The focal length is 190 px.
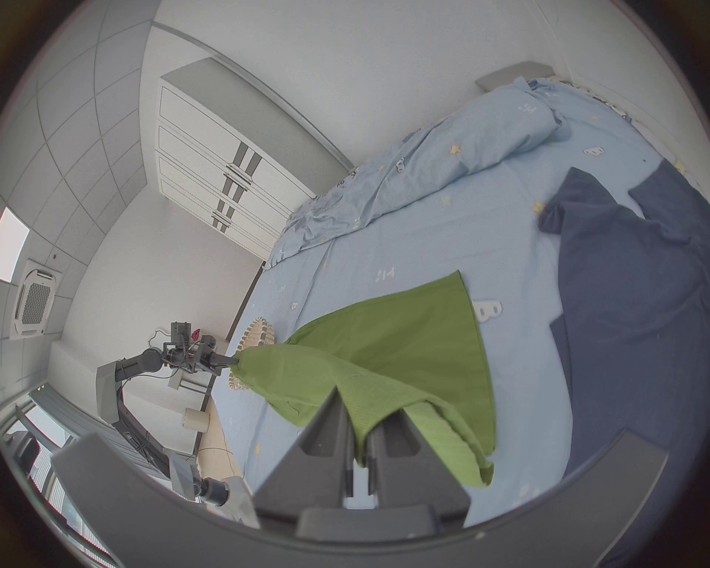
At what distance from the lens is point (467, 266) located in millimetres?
296

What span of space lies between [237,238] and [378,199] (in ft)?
7.334

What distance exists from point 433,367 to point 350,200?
598mm

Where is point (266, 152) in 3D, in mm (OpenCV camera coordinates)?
(-574, -871, 1040)

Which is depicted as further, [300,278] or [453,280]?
[300,278]

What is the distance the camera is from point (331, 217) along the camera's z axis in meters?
0.732

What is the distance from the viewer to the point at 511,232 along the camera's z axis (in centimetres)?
25.8

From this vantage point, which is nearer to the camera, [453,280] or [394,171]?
[453,280]

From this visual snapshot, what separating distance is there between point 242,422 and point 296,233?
871mm

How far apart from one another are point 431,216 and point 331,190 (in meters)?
0.838

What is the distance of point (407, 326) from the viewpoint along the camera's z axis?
0.315 m

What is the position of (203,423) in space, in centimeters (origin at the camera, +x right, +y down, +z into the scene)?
(-237.0, 217.5, 209.7)

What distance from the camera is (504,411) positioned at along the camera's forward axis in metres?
0.163

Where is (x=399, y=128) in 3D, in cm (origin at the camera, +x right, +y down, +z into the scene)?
(33.0, -112.5, 112.6)

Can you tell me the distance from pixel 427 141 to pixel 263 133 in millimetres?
1169

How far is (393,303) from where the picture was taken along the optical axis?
0.364m

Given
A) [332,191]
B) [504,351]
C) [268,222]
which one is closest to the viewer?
[504,351]

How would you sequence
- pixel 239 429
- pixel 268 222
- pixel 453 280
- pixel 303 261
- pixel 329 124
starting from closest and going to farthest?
pixel 453 280
pixel 239 429
pixel 303 261
pixel 329 124
pixel 268 222

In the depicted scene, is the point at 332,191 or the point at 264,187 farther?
the point at 264,187

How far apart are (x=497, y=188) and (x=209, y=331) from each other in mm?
3669

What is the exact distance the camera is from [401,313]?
1.106 ft

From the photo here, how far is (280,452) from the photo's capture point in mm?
357

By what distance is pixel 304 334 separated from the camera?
0.504 metres
